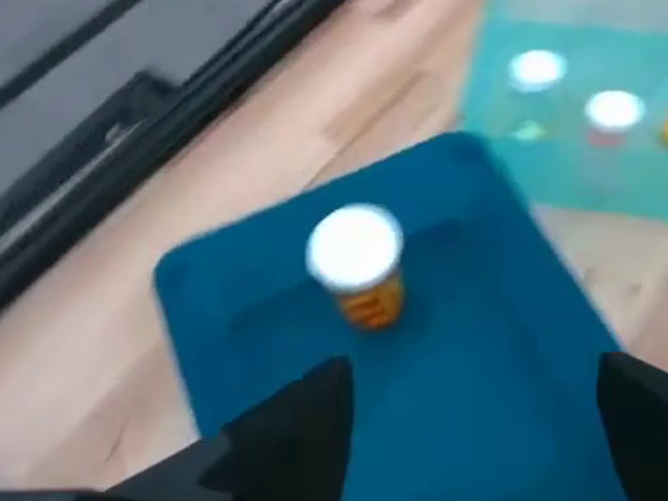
| the spot at pixel 496,208 z distance from camera | 0.319 m. |
| depth separation the spot at pixel 609,178 to the spot at pixel 94,232 | 0.097 m. |
| the spot at pixel 621,125 to the spot at pixel 464,174 straight line | 0.091 m. |
| sensor-to-spot at pixel 336,20 distance | 0.472 m. |
| the spot at pixel 621,125 compared to the spot at pixel 621,431, nearer | The spot at pixel 621,431. |
| distance from the spot at pixel 336,20 to the spot at pixel 609,178 | 0.265 m. |
